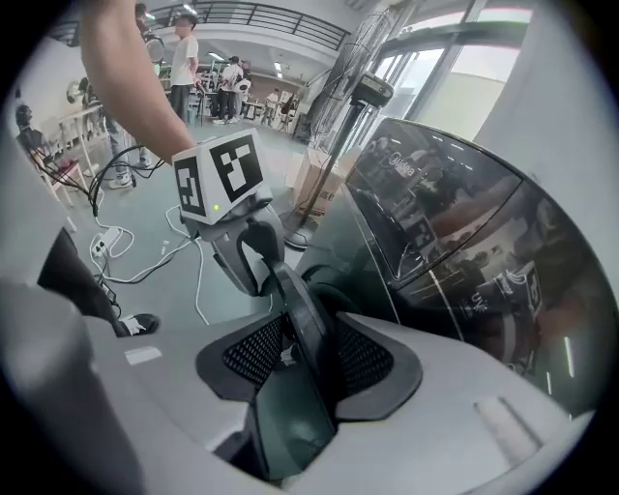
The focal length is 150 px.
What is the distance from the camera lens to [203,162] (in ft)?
0.30

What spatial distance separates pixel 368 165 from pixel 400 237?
116 millimetres

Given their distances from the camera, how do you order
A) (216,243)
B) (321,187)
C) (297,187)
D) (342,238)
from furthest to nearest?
(297,187) > (321,187) > (342,238) > (216,243)

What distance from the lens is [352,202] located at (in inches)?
8.03

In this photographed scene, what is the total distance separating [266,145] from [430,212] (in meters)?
3.04

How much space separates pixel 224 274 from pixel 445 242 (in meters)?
0.89

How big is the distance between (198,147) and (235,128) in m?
4.27

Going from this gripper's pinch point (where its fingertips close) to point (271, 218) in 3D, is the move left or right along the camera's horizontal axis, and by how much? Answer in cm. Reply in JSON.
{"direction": "left", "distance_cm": 4.9}

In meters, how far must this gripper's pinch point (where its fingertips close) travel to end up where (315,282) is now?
0.18

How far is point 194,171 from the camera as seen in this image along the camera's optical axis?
96 mm

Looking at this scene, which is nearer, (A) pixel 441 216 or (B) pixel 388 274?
(A) pixel 441 216

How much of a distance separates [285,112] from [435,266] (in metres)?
4.95

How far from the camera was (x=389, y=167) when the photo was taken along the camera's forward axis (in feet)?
0.47

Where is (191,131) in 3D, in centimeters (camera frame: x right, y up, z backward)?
(-244.1, 229.7, -208.6)

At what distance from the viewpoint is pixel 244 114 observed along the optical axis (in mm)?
3241

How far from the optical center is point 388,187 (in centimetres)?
14.2

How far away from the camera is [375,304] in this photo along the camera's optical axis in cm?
13.4

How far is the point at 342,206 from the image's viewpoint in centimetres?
22.8

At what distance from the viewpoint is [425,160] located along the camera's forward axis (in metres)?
0.10

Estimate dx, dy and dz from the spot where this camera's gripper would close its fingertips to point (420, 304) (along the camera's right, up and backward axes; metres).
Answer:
(0.090, 0.007, 0.016)

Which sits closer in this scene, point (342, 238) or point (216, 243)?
point (216, 243)

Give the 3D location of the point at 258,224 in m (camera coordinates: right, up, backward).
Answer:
(-0.072, 0.026, -0.199)

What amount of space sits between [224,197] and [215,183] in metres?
0.02

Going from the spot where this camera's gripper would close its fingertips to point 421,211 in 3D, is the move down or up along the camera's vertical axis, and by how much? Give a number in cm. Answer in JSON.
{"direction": "up", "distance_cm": 7.9}

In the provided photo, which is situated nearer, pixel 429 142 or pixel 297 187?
pixel 429 142

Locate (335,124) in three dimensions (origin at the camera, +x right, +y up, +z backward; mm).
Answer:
(536, 2549, -2618)

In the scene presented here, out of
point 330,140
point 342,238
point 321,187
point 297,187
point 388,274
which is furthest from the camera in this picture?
point 330,140
